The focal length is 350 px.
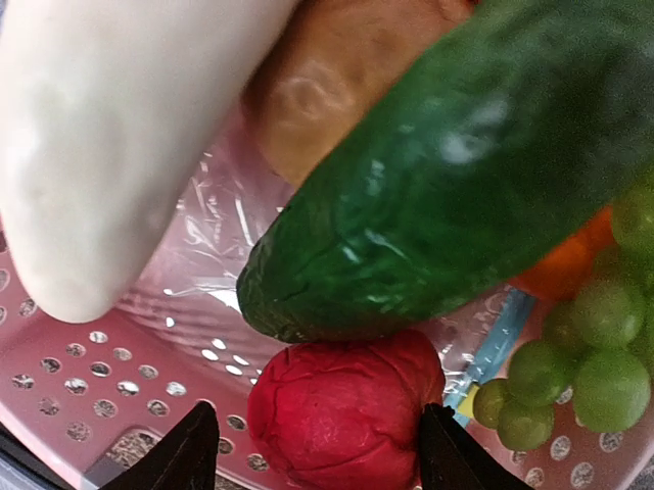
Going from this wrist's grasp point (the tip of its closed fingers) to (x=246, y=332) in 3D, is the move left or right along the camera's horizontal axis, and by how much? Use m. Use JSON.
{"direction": "left", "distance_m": 0.031}

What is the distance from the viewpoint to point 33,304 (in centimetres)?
10.2

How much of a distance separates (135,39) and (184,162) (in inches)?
1.11

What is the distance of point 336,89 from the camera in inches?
3.10

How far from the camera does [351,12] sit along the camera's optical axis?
7.4 centimetres

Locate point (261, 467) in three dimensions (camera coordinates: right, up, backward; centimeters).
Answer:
(-2.2, -8.4, -11.4)

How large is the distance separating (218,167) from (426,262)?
0.10 meters

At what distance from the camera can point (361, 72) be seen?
7.8 centimetres

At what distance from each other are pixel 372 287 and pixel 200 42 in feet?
0.18

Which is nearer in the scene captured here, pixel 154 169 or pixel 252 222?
pixel 154 169

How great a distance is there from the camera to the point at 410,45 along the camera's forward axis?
7.6 cm

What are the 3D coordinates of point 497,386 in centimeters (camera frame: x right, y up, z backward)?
(5.9, -4.6, -9.9)

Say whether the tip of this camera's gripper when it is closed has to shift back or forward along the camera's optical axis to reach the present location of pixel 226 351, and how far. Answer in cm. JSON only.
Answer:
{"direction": "forward", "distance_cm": 5.4}

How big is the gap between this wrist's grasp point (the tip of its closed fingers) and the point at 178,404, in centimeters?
6.5

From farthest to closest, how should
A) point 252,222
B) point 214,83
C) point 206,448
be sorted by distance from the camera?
point 252,222 > point 206,448 > point 214,83

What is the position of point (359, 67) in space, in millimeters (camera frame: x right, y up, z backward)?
(10, 43, -77)

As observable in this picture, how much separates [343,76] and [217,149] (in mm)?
71

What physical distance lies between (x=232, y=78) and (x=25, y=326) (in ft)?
0.39

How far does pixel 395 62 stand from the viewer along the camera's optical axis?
0.253 ft

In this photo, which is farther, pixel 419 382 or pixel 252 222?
pixel 252 222

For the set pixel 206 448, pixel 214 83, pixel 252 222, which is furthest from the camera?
pixel 252 222

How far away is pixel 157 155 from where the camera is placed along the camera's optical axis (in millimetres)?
61

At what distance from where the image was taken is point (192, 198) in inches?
5.42

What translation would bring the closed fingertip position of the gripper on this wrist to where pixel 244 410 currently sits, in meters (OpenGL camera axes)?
(-0.032, -0.020, -0.045)

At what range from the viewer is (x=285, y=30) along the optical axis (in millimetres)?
76

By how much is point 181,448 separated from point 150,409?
0.194ft
